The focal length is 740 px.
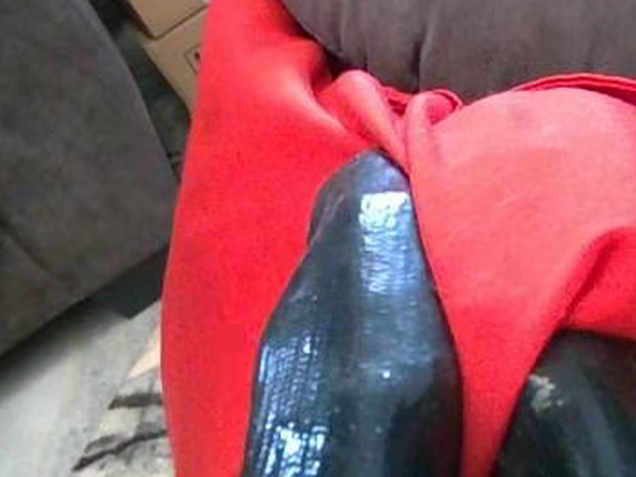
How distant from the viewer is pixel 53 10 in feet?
2.689

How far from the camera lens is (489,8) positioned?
255mm

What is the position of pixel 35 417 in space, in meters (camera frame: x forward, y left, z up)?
(1.026, 0.372, -0.236)

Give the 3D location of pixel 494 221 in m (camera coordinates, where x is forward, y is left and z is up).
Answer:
(0.061, -0.015, 0.001)

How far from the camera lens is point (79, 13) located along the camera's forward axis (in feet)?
2.753

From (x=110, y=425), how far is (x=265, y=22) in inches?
30.05

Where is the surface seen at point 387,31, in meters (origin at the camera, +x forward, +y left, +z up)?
(0.269, -0.025, 0.077)

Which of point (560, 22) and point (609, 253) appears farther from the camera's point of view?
point (560, 22)

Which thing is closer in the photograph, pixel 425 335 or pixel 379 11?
pixel 425 335

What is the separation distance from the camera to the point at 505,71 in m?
0.261

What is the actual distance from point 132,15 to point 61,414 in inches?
21.78

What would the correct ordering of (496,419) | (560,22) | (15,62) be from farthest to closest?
(15,62) > (560,22) > (496,419)

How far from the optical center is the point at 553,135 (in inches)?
2.63

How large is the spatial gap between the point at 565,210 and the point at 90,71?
0.871m

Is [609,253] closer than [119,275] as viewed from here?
Yes

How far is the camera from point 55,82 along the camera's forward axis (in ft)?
2.801

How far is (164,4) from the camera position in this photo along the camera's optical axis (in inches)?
41.00

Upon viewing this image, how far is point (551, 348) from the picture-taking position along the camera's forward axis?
0.055 m

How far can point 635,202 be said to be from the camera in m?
0.059

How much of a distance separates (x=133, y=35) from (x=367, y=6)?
892mm

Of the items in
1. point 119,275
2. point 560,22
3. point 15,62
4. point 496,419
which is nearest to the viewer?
point 496,419

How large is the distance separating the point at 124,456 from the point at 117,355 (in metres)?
0.162

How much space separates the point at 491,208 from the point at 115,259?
3.160 ft
